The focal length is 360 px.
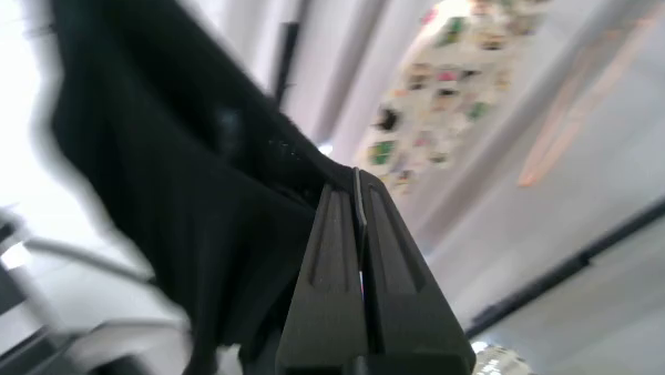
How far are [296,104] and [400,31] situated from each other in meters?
0.526

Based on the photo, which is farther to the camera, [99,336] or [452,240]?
[452,240]

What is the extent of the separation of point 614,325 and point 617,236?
1.847ft

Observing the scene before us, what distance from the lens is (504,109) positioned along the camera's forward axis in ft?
3.012

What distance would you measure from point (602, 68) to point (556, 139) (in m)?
0.173

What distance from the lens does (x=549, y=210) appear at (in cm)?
92.6

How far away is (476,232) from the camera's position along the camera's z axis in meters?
1.099

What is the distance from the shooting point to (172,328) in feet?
2.500

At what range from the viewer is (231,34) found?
5.075ft

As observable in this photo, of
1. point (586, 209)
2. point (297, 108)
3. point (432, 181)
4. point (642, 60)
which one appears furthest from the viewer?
point (297, 108)

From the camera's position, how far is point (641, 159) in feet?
2.480

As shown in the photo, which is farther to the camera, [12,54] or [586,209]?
[12,54]

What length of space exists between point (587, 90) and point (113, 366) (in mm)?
1156

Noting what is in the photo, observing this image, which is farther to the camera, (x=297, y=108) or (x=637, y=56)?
(x=297, y=108)

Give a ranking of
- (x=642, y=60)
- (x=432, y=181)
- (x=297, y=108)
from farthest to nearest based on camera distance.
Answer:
(x=297, y=108) → (x=432, y=181) → (x=642, y=60)

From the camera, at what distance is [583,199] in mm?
859

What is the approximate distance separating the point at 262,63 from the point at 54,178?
34.23 inches

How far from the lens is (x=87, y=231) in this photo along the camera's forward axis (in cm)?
108.7

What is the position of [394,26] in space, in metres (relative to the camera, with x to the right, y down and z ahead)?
(0.182, -0.480, 1.067)

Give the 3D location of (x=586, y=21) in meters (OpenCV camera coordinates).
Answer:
(0.531, -0.346, 0.754)

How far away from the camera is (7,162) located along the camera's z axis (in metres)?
1.142

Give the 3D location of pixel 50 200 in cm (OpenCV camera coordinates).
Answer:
(-91.5, 4.1, 111.3)

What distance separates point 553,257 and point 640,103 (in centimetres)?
41.9
